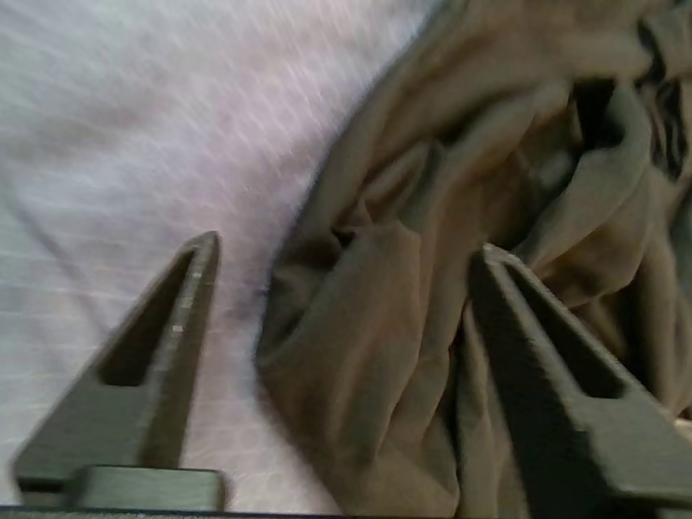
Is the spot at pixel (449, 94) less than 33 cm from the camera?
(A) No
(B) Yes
(B)
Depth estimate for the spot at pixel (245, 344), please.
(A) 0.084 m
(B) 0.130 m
(B)
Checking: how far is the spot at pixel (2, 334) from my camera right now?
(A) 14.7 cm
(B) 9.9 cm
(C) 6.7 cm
(B)
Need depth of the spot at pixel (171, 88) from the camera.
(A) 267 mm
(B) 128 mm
(B)
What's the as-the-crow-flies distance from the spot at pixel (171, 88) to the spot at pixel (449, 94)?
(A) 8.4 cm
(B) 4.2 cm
(A)
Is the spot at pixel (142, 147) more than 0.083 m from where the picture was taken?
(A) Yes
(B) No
(A)
